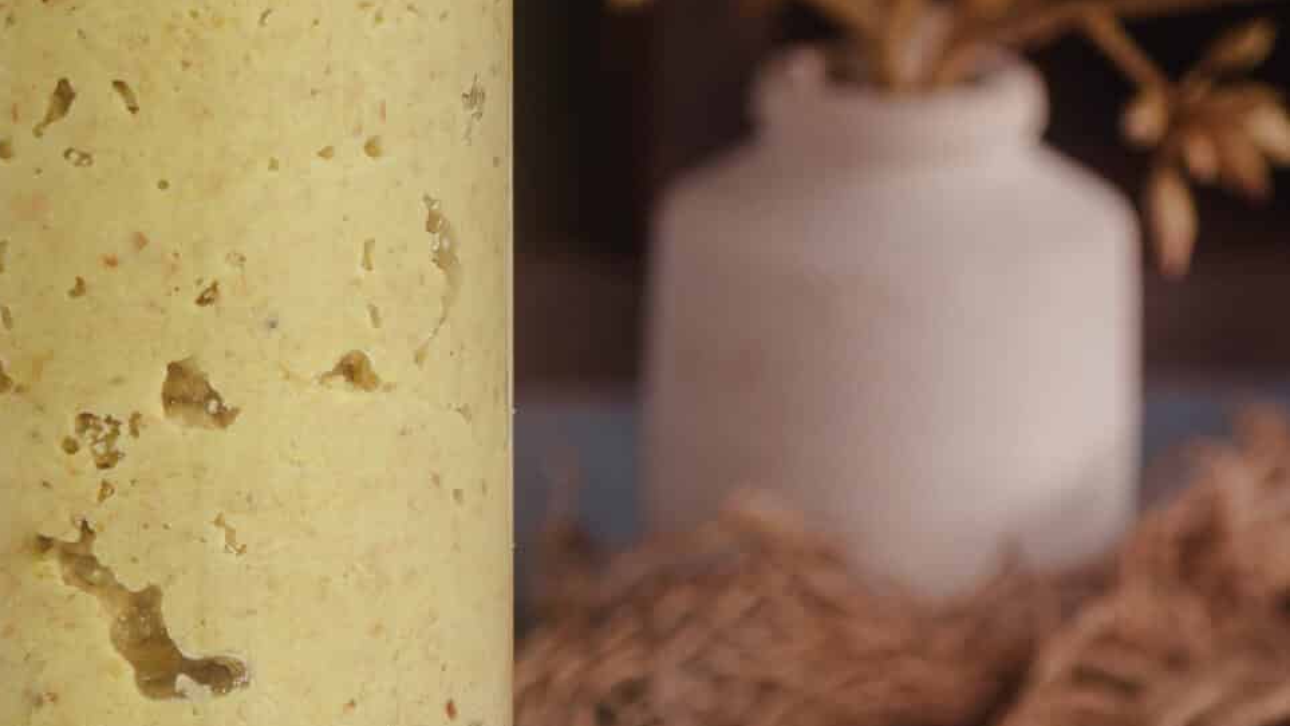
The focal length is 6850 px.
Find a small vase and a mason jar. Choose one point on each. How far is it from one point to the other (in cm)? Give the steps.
Small vase: at (894, 328), depth ~ 78.1 cm
Mason jar: at (78, 304), depth ~ 56.6 cm
Offset in the image plane ~ 9.2 cm
Depth offset = 78.1 - 56.6 = 21.5 cm
Straight-line distance = sqrt(offset in the image plane**2 + depth offset**2) = sqrt(9.2**2 + 21.5**2) = 23.4 cm
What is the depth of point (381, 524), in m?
0.580
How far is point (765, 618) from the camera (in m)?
0.745
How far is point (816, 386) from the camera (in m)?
0.783
